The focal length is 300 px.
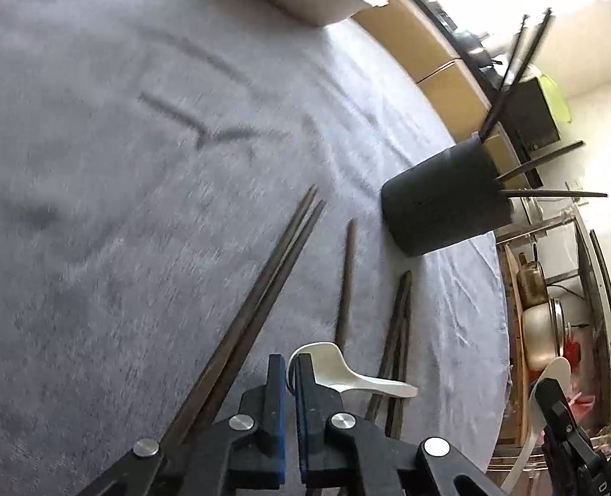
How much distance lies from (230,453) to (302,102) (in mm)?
242

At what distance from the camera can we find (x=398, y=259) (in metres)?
0.246

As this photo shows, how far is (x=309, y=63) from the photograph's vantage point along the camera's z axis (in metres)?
0.272

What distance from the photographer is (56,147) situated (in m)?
0.097

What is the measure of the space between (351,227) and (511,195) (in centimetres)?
15.8

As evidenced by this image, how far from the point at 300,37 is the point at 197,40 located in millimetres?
157

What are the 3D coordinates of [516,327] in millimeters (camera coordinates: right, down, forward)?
(620, 206, 706)

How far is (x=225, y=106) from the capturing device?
0.173 m

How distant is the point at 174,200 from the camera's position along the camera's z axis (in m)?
0.131

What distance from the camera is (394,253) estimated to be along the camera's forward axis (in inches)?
9.63

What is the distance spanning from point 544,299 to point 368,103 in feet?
2.865

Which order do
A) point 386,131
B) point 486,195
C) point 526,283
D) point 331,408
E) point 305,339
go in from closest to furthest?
point 331,408 → point 305,339 → point 486,195 → point 386,131 → point 526,283

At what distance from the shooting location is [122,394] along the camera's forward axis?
3.49 inches

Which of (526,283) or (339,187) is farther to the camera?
(526,283)

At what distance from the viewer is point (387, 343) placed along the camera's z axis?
0.201 m

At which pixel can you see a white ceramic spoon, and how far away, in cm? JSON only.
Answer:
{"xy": [364, 381], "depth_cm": 15.0}

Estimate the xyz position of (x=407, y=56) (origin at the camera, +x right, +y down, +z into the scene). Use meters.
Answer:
(0.396, -0.741, 0.944)

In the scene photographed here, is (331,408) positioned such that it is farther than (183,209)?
No
